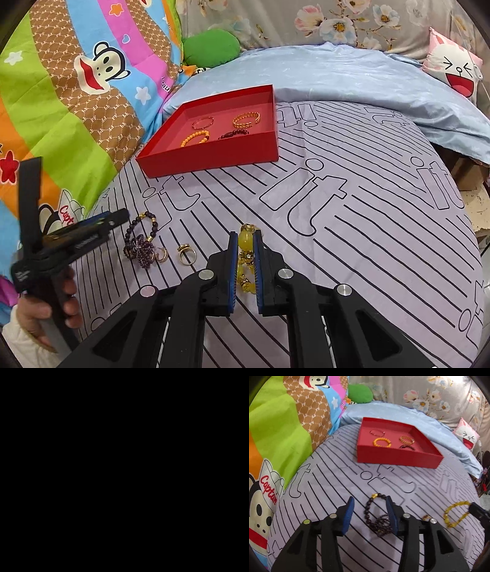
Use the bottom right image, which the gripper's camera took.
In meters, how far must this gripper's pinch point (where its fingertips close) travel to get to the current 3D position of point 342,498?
0.05

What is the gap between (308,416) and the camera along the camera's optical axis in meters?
0.20

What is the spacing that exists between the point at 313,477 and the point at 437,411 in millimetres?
1418

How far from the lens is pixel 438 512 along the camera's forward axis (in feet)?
0.48

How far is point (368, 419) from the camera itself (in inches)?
13.58

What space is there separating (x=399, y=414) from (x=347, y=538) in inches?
28.07

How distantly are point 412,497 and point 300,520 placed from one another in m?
0.22

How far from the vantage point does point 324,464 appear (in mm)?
201

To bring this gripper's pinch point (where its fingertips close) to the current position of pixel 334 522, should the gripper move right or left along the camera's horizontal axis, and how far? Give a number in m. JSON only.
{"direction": "left", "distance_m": 0.030}

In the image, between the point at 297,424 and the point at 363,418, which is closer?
the point at 297,424

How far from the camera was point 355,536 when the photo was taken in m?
0.12

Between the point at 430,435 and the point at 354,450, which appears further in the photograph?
the point at 430,435

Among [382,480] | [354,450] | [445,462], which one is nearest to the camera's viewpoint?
[382,480]

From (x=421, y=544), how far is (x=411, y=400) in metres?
1.28

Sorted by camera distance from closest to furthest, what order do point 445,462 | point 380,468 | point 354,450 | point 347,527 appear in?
point 347,527 → point 380,468 → point 354,450 → point 445,462

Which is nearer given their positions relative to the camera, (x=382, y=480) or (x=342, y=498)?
(x=342, y=498)

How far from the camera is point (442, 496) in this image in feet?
0.56

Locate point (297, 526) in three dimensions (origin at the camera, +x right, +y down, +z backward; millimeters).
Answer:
(-122, 89, -103)

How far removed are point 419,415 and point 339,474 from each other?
108.1 centimetres

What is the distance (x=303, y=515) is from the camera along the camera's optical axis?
0.388 feet

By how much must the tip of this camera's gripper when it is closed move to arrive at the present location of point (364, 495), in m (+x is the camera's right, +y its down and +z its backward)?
(-0.008, 0.003, -0.033)

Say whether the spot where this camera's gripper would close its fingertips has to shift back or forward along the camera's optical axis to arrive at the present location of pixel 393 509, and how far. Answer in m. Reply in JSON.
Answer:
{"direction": "back", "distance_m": 0.042}

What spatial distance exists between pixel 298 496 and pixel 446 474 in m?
0.41

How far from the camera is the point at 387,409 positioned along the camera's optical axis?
1.941 feet

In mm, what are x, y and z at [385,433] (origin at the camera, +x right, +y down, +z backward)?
(65, -162, -344)

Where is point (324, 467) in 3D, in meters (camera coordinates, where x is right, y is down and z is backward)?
(-0.104, -0.016, -0.196)

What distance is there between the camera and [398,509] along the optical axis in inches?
3.44
